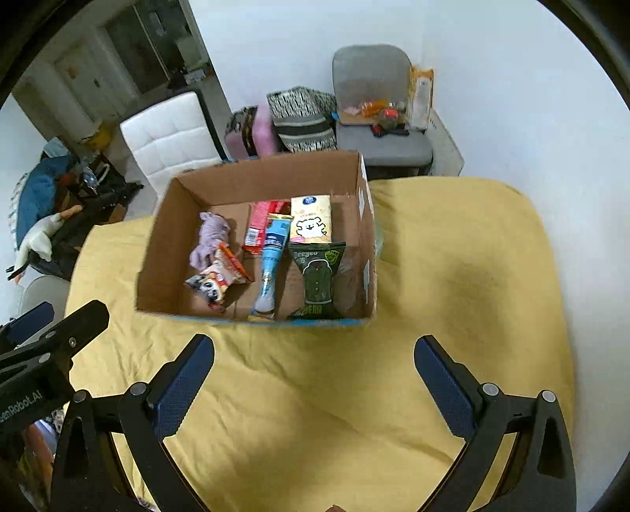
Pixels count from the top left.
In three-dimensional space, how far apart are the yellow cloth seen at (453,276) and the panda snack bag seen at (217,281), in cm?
37.6
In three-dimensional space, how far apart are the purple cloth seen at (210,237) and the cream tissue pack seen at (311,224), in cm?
17.2
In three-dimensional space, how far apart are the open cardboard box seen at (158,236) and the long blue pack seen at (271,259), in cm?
20.3
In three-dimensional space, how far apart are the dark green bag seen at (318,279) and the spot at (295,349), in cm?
11.3
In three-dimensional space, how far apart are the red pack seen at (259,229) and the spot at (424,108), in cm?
94.7
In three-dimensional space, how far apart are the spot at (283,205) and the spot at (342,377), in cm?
29.3
